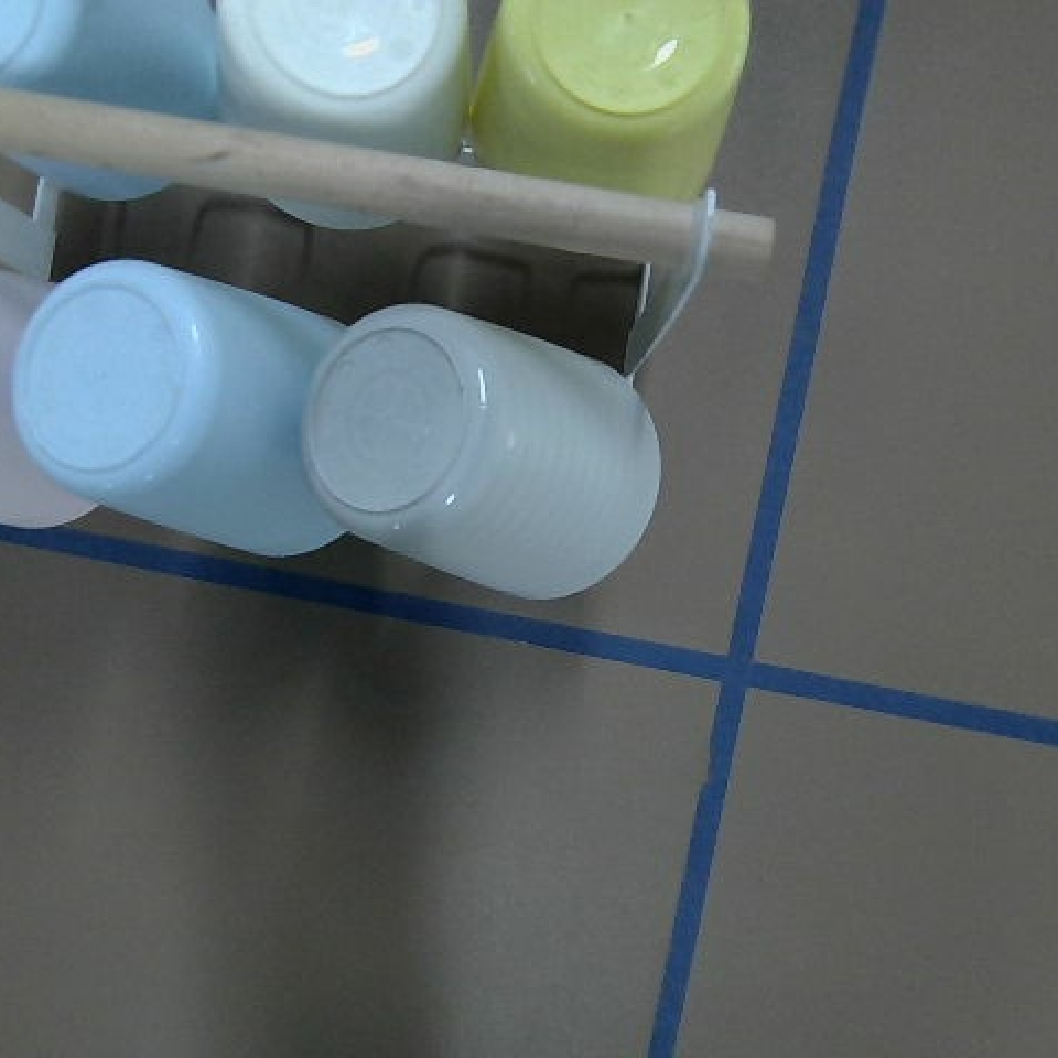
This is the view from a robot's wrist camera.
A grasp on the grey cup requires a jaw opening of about 6 cm.
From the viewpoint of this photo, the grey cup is 23 cm away.
